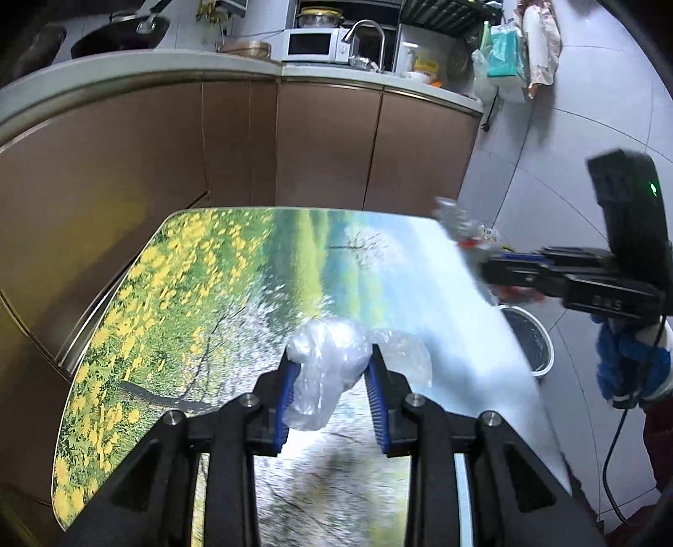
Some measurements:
Prompt: Which has more distance from the camera: point <265, 354> or point <215, 290>?
Response: point <215, 290>

Prompt: What's the camera depth reading for point <308, 92>? I need it in centimetres.
Response: 88.6 cm

Prompt: Estimate how far point <431, 256> lies from point <215, 290> in the physical scene. I need it in centimetres.
Response: 34.4 cm

